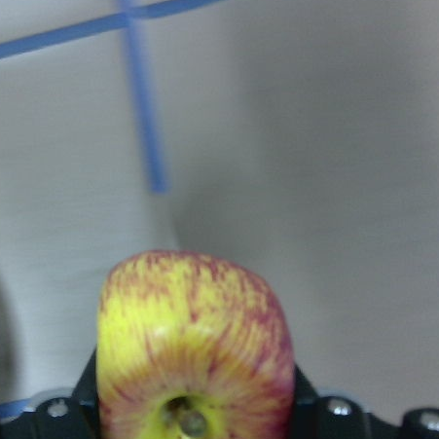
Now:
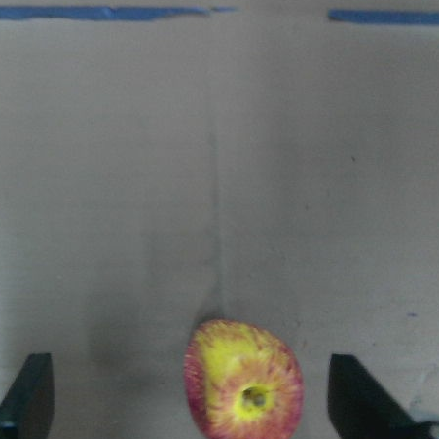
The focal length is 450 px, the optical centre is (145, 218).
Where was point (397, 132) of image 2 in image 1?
out of view
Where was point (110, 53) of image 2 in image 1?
out of view
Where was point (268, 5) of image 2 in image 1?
out of view
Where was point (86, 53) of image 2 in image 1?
out of view
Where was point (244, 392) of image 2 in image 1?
moved
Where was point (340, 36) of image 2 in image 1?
out of view
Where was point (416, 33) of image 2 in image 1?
out of view
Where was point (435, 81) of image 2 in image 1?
out of view
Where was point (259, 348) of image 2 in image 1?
moved
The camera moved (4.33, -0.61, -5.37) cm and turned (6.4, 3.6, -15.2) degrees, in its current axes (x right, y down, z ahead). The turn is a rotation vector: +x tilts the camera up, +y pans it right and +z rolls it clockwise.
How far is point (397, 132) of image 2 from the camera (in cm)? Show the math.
Match in image 1: out of view, so can't triangulate
Depth by eye ≈ 33.7 cm
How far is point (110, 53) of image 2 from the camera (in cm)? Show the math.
Match in image 1: out of view, so can't triangulate
Depth by eye ≈ 32.6 cm
